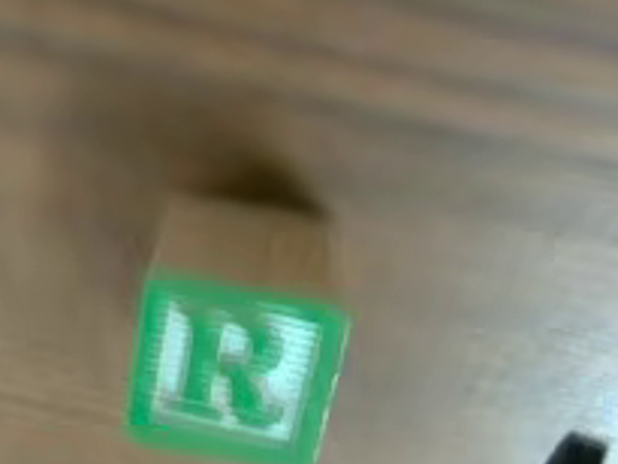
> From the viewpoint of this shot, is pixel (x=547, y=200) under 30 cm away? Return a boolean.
True
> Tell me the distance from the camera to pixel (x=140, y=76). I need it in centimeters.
16.3 cm.
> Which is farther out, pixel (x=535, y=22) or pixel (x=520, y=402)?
Pixel (x=520, y=402).
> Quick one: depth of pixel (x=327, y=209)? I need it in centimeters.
17.4 cm.
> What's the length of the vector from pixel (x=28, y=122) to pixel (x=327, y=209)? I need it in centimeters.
5.4 cm.
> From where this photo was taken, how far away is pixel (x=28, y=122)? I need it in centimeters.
16.6 cm.
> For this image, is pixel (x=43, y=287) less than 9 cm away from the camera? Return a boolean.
False
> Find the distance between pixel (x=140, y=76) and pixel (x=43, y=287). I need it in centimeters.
4.5 cm.
